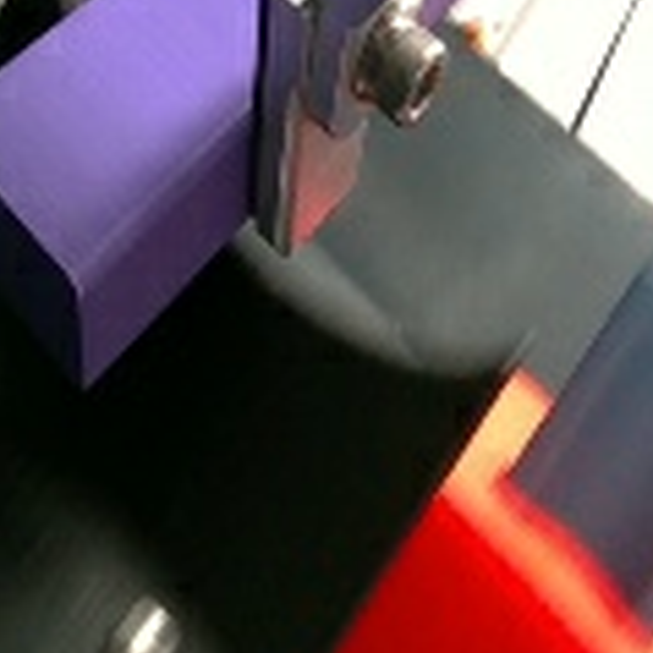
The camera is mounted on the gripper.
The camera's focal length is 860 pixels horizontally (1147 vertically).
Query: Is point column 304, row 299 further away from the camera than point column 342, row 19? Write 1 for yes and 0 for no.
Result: 1
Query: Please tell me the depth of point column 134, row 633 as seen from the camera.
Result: 140 mm.
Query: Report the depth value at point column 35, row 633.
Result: 132 mm.
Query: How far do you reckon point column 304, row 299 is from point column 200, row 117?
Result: 44 mm.
